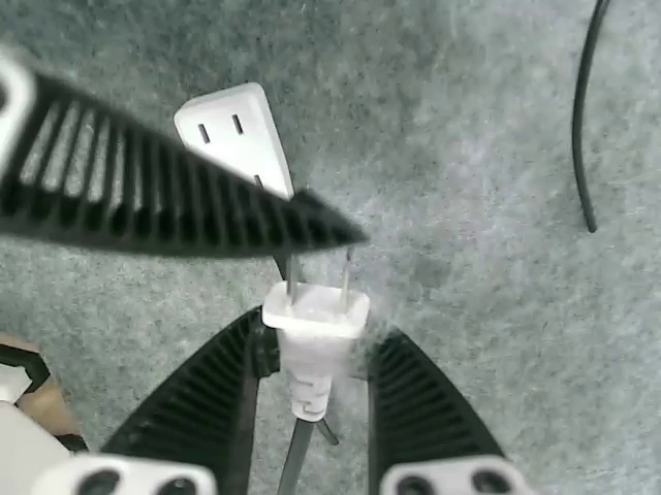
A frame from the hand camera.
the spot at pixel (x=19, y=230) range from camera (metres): 0.061
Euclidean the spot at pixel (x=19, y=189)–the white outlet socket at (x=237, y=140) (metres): 0.105
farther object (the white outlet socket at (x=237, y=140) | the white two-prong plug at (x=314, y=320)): white outlet socket
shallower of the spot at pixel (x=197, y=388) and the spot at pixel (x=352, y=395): spot at pixel (x=197, y=388)
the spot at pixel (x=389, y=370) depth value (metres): 0.103
